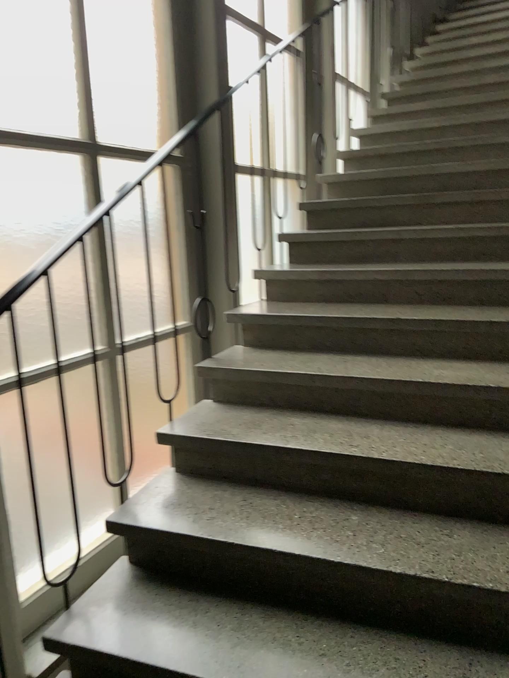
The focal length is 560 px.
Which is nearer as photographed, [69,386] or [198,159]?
[69,386]

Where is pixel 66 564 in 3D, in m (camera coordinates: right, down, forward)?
(-0.70, 0.87, 2.12)

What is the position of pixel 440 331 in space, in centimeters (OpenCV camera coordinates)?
(72, 0, 218)

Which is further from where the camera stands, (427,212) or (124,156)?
(427,212)

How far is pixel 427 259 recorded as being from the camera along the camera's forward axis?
273 centimetres

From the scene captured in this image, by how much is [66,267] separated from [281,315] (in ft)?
2.93

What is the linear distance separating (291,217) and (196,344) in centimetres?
101

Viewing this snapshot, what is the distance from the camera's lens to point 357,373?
2.04 meters

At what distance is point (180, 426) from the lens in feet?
6.68

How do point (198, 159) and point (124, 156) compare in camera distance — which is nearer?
point (124, 156)

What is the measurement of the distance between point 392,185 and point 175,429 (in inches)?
78.1

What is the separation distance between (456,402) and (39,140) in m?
1.73

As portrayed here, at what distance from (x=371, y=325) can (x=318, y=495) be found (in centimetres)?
77

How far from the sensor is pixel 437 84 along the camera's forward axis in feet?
14.6

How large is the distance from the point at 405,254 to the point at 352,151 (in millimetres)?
1235

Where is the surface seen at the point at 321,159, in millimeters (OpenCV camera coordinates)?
(437, -1121, 3664)

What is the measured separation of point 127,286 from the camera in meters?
2.34

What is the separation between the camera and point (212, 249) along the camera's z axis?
3.00 m

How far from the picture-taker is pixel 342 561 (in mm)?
1448

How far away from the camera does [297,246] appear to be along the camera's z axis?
3131mm

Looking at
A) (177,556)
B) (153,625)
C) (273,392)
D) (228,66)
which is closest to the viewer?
(153,625)

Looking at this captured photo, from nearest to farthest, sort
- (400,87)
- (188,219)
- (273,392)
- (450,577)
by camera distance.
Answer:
(450,577) → (273,392) → (188,219) → (400,87)

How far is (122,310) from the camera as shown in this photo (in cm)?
233
